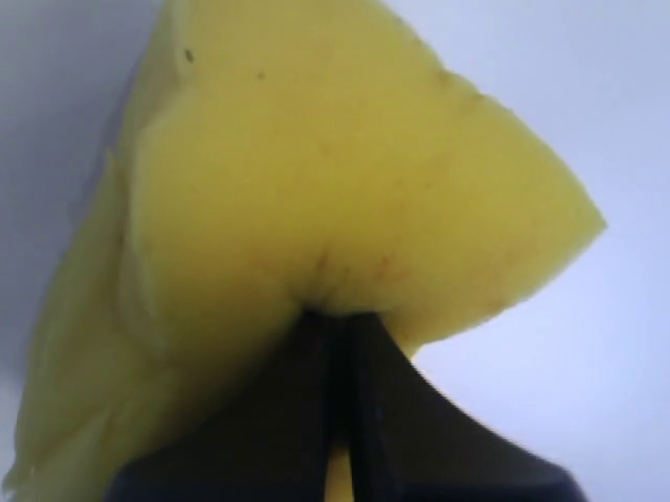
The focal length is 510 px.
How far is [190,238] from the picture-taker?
0.390 feet

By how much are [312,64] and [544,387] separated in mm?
128

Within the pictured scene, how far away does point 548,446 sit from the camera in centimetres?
17.4

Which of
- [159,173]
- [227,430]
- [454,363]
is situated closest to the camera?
[227,430]

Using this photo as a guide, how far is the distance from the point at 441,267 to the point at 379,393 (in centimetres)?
6.1

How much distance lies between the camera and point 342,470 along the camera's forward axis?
0.117 metres

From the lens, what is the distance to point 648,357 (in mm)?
181

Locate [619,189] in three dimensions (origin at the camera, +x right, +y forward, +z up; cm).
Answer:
(9.5, 17.3, 1.3)

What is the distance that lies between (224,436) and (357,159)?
0.080 meters

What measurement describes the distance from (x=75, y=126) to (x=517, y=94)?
0.128 meters

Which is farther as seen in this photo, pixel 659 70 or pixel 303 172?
pixel 659 70

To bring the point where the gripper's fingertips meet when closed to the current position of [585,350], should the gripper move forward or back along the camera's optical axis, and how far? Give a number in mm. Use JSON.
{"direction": "forward", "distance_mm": 55}

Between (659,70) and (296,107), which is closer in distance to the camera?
(296,107)

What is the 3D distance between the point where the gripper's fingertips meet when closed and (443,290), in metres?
0.036

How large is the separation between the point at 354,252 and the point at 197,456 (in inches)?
2.96

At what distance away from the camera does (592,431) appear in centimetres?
17.8

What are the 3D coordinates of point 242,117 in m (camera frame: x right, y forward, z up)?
(-0.022, 0.123, 0.027)

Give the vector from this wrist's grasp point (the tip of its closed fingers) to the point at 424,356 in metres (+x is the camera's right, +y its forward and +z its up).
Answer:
(0.027, 0.042, -0.006)

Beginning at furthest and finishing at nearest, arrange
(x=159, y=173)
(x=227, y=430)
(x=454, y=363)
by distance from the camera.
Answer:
1. (x=454, y=363)
2. (x=159, y=173)
3. (x=227, y=430)

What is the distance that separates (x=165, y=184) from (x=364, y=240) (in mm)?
49

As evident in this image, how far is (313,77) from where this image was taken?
0.127 m

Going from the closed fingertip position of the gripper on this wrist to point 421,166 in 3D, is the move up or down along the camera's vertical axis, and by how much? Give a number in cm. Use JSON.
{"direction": "up", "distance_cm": 5.0}

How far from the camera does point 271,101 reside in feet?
0.408

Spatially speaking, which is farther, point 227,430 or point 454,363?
point 454,363

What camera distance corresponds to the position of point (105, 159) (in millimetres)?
137

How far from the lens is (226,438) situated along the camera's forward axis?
0.064m

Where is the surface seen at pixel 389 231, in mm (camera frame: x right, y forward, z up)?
(14, 131, 0)
